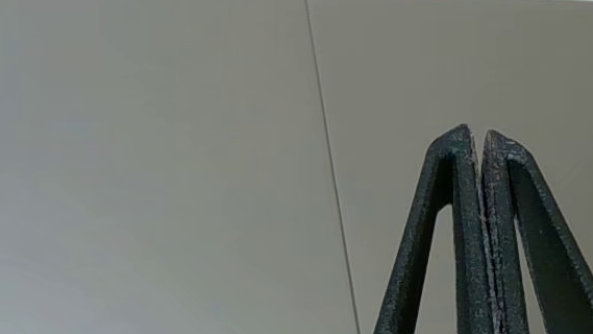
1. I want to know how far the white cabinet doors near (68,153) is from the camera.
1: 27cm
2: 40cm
2
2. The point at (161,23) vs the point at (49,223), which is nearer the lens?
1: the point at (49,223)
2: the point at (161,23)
2
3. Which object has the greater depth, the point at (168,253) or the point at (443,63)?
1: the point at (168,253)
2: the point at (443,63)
1
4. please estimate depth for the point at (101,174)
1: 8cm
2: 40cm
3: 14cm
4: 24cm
2
